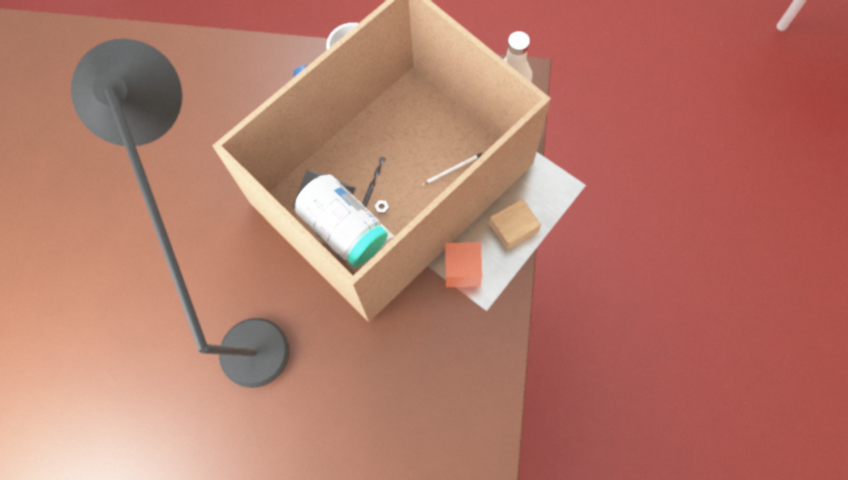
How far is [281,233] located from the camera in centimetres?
123.0

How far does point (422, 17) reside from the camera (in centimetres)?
117.4

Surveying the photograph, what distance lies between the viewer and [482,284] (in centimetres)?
120.4

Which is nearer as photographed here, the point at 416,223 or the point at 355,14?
the point at 416,223

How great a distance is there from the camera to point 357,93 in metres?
1.257

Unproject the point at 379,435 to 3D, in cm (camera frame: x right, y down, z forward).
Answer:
(-6.9, 30.4, 112.7)

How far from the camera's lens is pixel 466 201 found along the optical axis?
1.118 m

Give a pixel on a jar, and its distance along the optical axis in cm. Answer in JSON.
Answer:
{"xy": [341, 220], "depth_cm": 100.7}

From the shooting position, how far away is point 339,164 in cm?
128.2

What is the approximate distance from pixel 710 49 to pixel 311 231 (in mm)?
1483

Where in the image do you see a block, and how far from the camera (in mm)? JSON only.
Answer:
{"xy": [515, 224], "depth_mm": 1201}

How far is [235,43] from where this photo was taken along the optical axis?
1.377m

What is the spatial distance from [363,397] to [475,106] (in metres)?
0.530

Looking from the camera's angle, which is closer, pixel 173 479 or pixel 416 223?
pixel 416 223

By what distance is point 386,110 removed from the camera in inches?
51.81

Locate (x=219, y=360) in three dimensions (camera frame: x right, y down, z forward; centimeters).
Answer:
(-32.7, 19.3, 116.0)

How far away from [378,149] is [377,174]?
5.41 inches

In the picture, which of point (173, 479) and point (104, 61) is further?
point (173, 479)

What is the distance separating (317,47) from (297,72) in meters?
0.089
